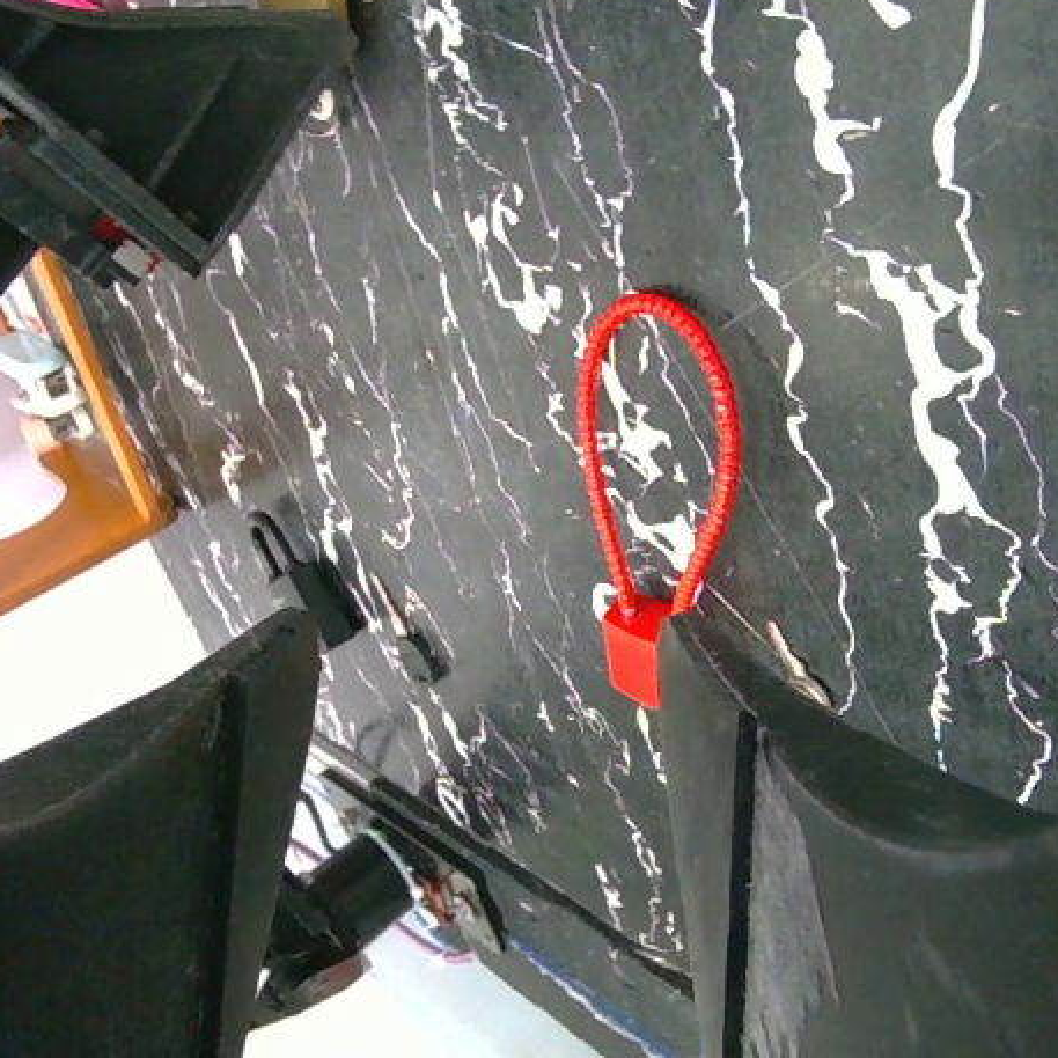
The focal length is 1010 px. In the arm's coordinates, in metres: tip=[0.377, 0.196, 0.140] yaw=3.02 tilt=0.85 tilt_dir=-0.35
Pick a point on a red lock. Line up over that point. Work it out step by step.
Red lock: at (630, 623)
Going straight down, the gripper lands at: (927, 340)
Offset right in the image ≈ -0.061 m
Offset up in the image ≈ -0.124 m
Image right, in the arm's axes = (cos(yaw), sin(yaw)) = (cos(3.02), sin(3.02)) = (-0.993, 0.121)
Image up, in the arm's axes = (-sin(yaw), cos(yaw)) = (-0.121, -0.993)
Move = offset right × image right + offset up × image up = -0.061 × (-0.993, 0.121) + (-0.124) × (-0.121, -0.993) = (0.076, 0.116) m
Target = tip + move = (0.377, 0.196) + (0.076, 0.116) = (0.453, 0.312) m
Length of the move = √(0.076² + 0.116²) = 0.139 m
Lined up before the move (within 0.02 m)? 0.139 ≥ 0.02, so no
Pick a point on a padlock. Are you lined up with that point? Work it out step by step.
Padlock: at (304, 582)
Going straight down, the gripper lands at: (927, 340)
Offset right in the image ≈ -0.286 m
Offset up in the image ≈ -0.268 m
Image right, in the arm's axes = (cos(yaw), sin(yaw)) = (cos(3.02), sin(3.02)) = (-0.993, 0.121)
Image up, in the arm's axes = (-sin(yaw), cos(yaw)) = (-0.121, -0.993)
Move = offset right × image right + offset up × image up = -0.286 × (-0.993, 0.121) + (-0.268) × (-0.121, -0.993) = (0.316, 0.232) m
Target = tip + move = (0.377, 0.196) + (0.316, 0.232) = (0.693, 0.428) m
Length of the move = √(0.316² + 0.232²) = 0.392 m
Lined up (within 0.02 m)? 0.392 ≥ 0.02, so no
